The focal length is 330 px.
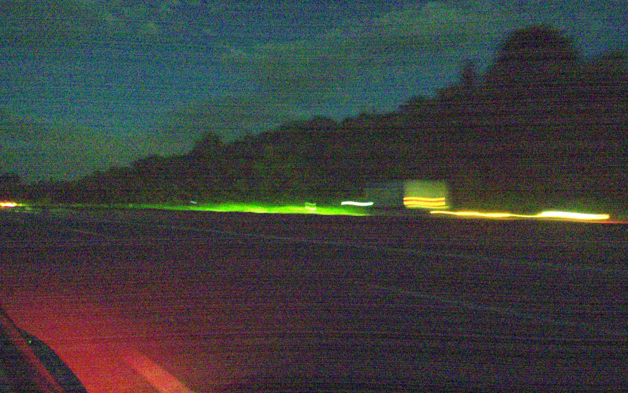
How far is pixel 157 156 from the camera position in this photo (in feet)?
221

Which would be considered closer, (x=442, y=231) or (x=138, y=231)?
(x=442, y=231)

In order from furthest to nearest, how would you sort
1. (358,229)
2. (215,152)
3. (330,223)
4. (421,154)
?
(215,152), (421,154), (330,223), (358,229)

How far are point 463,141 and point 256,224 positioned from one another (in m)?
26.5

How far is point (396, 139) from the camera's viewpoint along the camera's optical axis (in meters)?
32.3

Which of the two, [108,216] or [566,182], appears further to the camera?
[108,216]

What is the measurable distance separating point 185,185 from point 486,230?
6057 cm

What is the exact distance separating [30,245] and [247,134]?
4025cm

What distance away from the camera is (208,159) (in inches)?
2107

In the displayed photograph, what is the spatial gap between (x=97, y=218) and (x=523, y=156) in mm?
40185

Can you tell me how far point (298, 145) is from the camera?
42155 millimetres

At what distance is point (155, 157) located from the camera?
6668 cm

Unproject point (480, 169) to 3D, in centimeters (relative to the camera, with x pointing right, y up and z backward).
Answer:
(1672, 241, -3178)

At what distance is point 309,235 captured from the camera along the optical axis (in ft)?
41.4

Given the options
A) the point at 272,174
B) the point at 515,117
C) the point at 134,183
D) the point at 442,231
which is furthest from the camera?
the point at 134,183

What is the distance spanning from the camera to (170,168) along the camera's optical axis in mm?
63851

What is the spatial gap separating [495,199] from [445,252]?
23.6 m

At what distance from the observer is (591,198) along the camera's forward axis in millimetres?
24757

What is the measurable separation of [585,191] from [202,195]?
53388 millimetres

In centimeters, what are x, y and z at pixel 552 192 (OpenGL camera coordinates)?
(2015, 27, -2702)

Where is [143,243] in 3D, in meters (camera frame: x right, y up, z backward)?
(-5.78, -1.64, -11.35)

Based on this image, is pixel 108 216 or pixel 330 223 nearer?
pixel 330 223

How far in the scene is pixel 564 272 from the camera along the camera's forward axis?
6.16 meters
